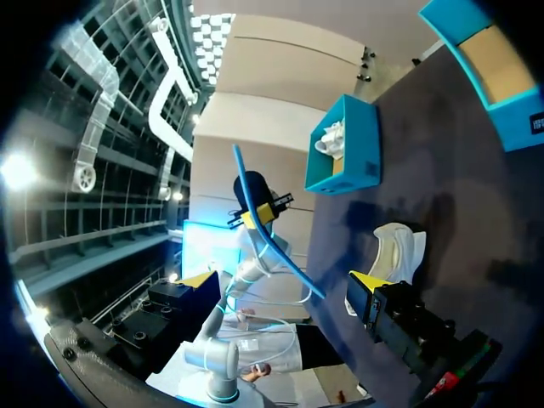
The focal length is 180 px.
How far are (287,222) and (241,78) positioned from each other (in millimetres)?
1892

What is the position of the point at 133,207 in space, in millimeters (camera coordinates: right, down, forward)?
(-4818, -46, 4267)

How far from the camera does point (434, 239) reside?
0.913ft

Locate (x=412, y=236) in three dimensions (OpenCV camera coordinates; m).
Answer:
(0.275, 0.059, 0.308)

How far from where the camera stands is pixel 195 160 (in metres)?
1.73

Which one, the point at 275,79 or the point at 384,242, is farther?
the point at 275,79

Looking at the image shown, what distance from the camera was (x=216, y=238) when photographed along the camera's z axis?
174.1 centimetres

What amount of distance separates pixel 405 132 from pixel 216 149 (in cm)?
171.4

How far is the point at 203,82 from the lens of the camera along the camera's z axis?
4.59 meters

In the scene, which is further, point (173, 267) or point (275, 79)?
point (173, 267)

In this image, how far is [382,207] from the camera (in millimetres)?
476

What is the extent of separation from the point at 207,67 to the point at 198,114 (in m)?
1.83

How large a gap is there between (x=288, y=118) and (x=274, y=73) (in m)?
0.65

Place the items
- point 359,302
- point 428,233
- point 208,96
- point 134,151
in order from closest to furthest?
point 359,302, point 428,233, point 134,151, point 208,96

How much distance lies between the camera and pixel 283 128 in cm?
181.1

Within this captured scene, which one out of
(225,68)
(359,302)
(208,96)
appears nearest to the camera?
(359,302)

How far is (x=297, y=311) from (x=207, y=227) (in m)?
1.56

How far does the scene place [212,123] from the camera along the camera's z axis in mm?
1634

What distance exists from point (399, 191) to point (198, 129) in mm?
1842

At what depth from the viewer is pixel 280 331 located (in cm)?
80.9

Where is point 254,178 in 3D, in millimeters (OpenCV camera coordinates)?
(-58, -60, 349)

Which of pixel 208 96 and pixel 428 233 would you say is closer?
pixel 428 233

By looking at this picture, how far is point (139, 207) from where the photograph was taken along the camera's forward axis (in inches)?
181.40
